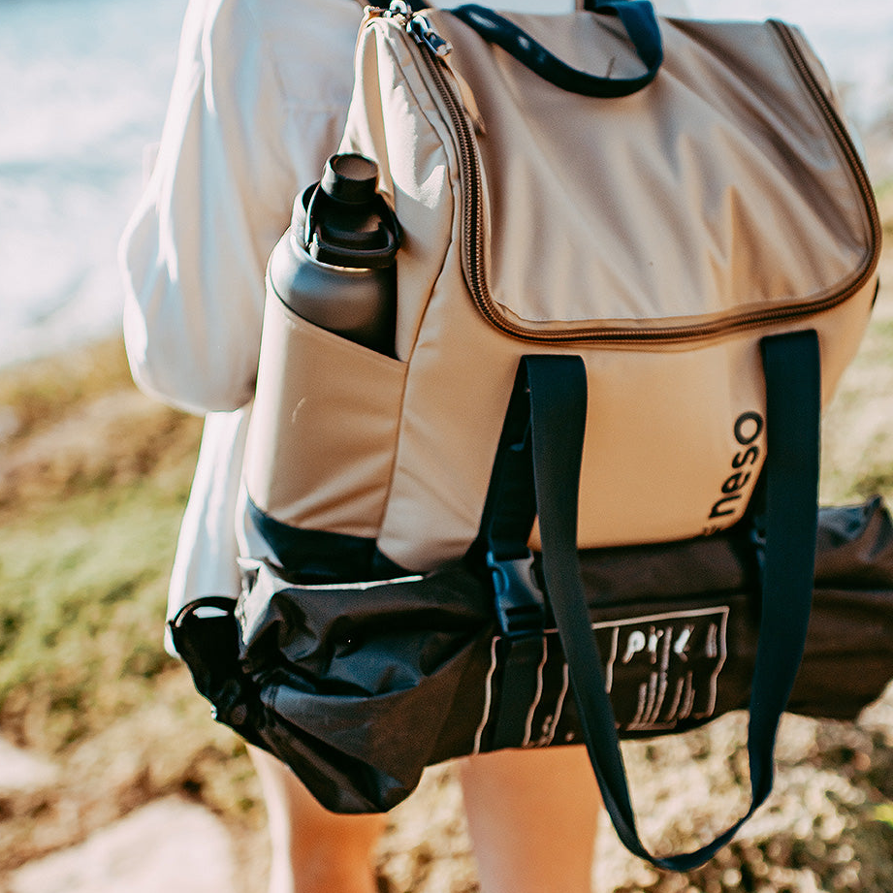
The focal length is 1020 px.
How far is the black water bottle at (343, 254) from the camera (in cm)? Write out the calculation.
Edge pixels: (353, 153), (343, 337)
Actual span ≈ 15.5 cm
Span in the image = √((353 - 343)² + (337 - 153)²) = 184 px
Distance = focal length · actual span / span in the image = 1020 · 15.5 / 184 = 85.9 cm
